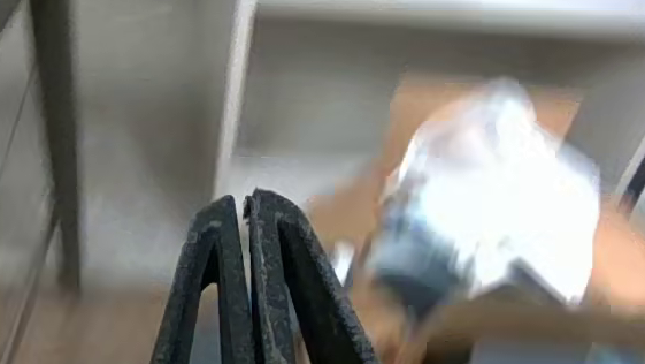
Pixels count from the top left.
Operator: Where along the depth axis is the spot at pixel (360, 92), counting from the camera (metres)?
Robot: 1.38
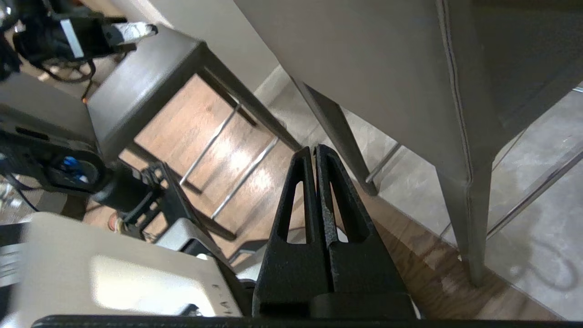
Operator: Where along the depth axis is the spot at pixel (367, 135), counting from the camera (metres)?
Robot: 1.02
